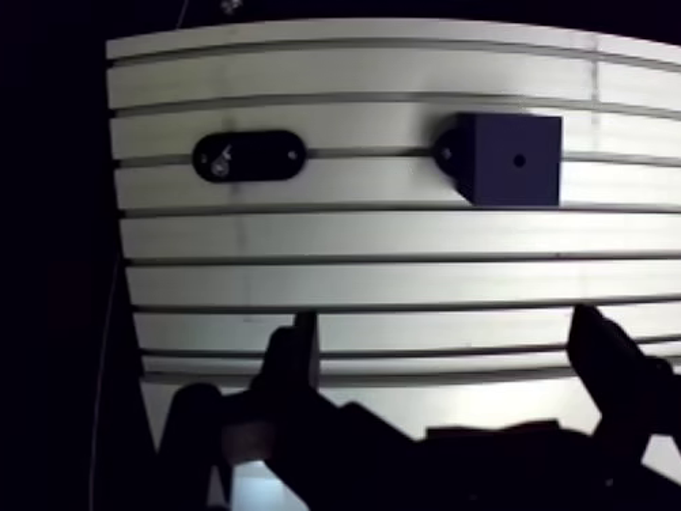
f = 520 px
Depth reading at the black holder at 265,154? I'd say 456mm.
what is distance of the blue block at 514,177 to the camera 398mm, roughly.
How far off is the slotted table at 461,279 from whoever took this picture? 496mm.
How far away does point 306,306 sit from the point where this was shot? Estimated at 508mm.
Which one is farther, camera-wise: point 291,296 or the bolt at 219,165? point 291,296
